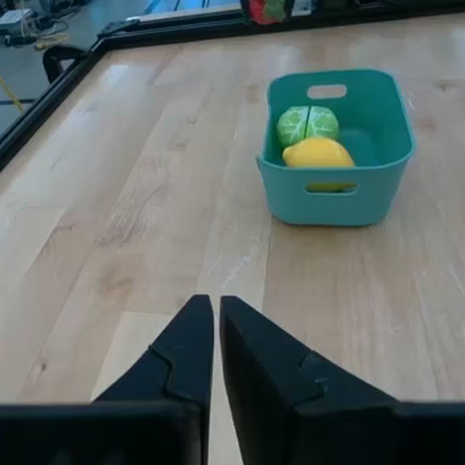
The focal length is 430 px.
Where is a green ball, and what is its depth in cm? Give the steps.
Position in the image: (306, 121)
Edge pixels: (276, 129), (336, 119)
Size in the image = √((336 - 276)² + (129 - 119)²) = 61 px
Real size ≈ 5.1 cm
Depth = focal length × real size / size in the image = 430 × 5.1 / 61 = 36.0 cm
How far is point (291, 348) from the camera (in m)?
0.07
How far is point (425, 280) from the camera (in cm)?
27.4
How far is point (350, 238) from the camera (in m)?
0.31
